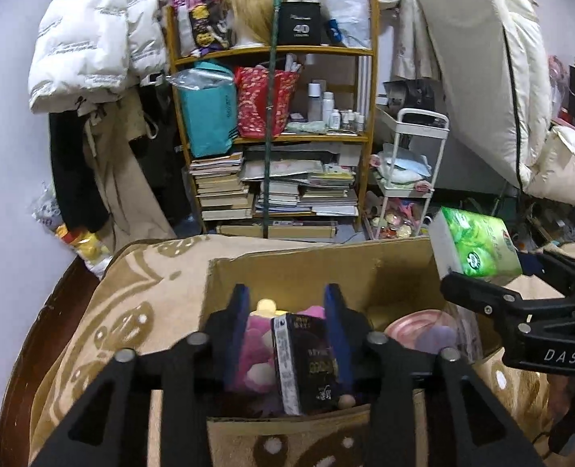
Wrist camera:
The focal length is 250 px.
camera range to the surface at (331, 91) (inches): 36.3
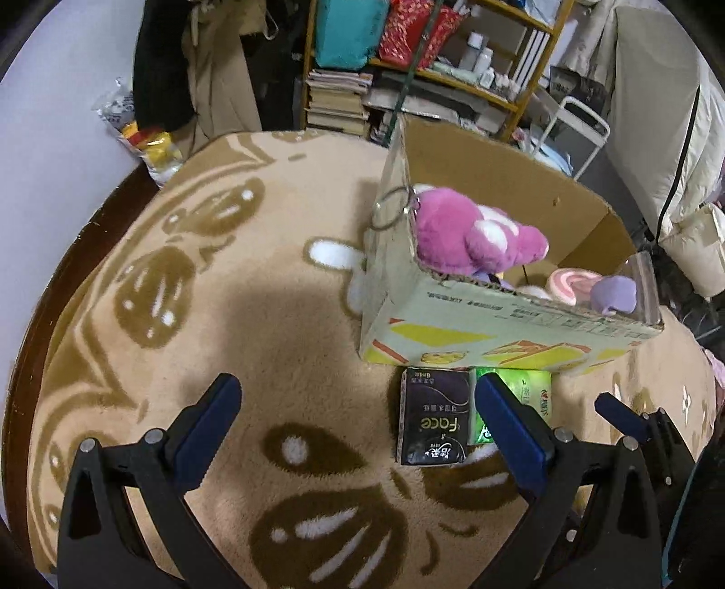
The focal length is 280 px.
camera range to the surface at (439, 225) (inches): 4.8
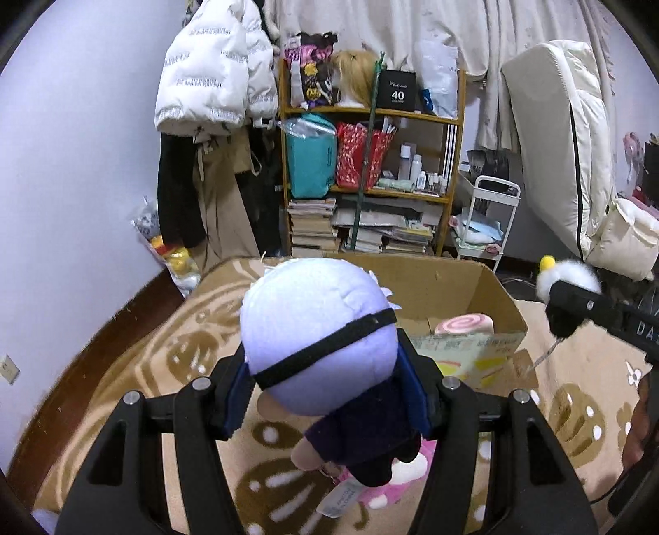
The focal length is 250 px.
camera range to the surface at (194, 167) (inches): 31.7
